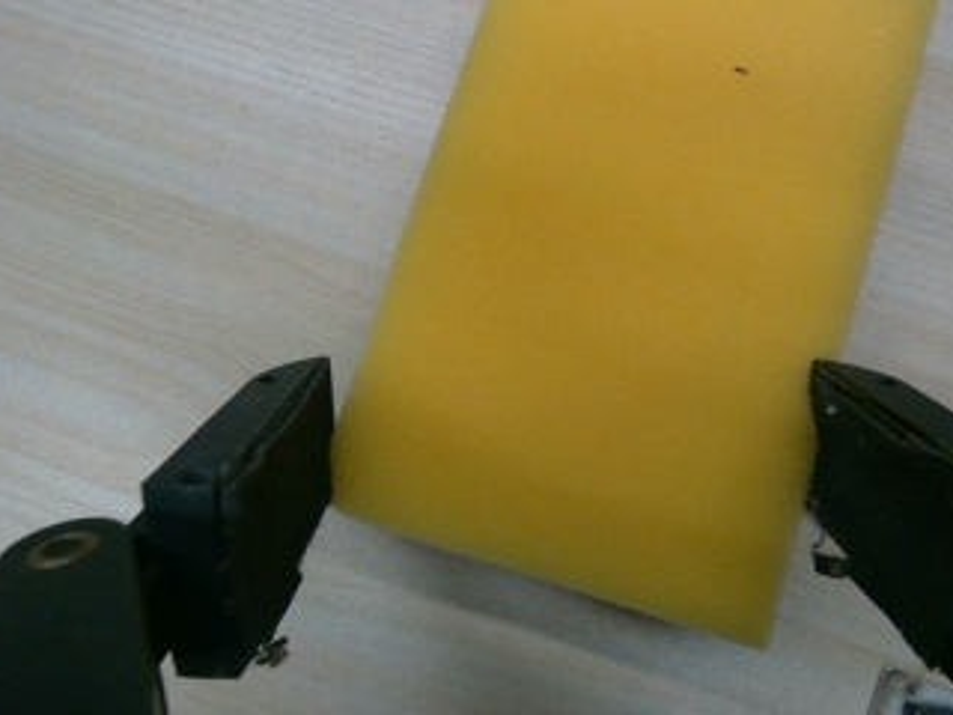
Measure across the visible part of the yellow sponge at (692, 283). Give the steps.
Physical size ~ 6.7 cm
Edges: (414, 210), (846, 324)
Size in the image = sqrt((846 - 414)**2 + (324 - 210)**2) = 447 px
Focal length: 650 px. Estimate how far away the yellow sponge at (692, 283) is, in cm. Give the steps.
Distance = focal length * physical size / size in the image = 650 * 6.7 / 447 = 9.7 cm
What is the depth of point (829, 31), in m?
0.098
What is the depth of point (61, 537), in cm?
6.4
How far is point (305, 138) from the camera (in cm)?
13.8
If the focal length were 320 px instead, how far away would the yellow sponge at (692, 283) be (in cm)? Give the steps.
Distance = focal length * physical size / size in the image = 320 * 6.7 / 447 = 4.8 cm
